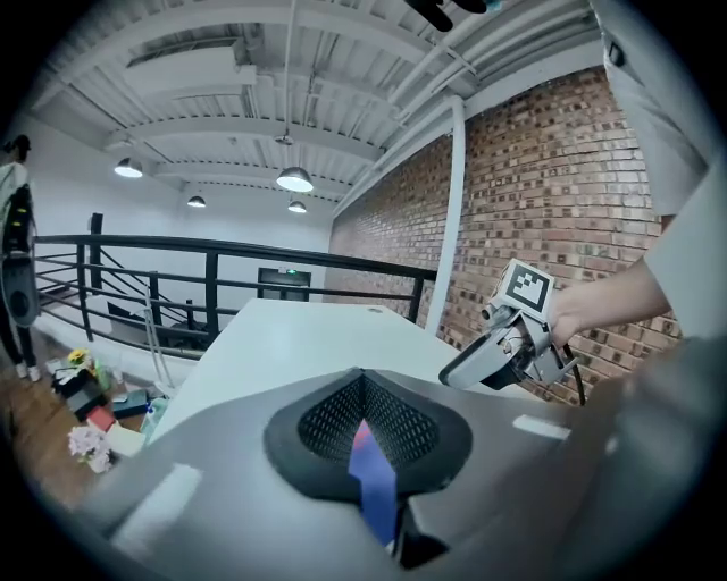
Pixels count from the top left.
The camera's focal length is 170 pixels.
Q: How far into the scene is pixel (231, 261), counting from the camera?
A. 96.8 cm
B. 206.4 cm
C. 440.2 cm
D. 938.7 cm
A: C
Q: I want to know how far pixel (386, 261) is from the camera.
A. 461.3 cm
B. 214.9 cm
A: B
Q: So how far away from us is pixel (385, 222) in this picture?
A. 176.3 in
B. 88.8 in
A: B
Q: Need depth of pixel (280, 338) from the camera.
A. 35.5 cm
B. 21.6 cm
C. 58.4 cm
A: A
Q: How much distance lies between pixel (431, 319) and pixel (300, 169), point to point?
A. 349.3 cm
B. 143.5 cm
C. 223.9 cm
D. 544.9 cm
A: C
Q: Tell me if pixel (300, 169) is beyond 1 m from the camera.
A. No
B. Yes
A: B
